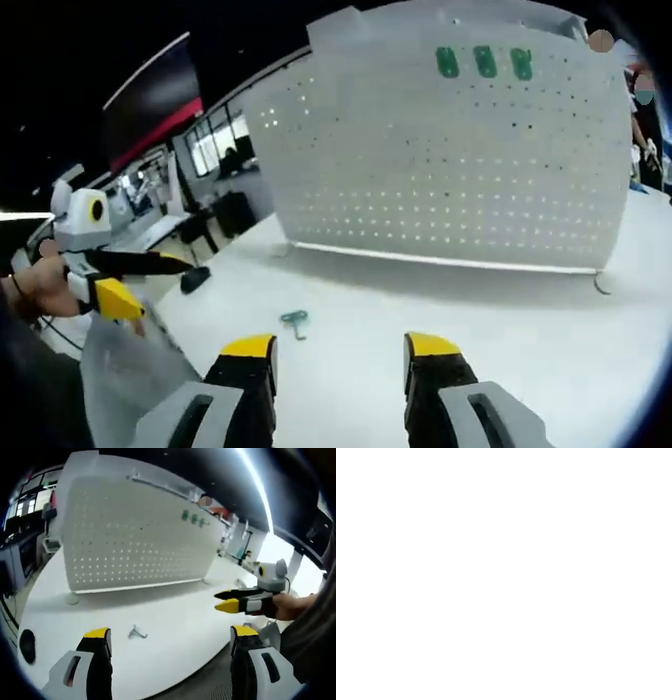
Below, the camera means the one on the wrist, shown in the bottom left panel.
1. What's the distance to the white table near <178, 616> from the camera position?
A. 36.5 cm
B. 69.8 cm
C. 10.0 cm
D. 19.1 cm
A.
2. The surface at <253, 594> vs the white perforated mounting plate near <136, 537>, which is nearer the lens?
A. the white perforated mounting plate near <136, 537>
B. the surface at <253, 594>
B.
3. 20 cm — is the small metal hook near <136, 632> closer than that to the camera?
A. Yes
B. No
B.
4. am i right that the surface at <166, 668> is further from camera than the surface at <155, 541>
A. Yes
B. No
B.
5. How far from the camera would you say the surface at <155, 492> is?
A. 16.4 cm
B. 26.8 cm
B.
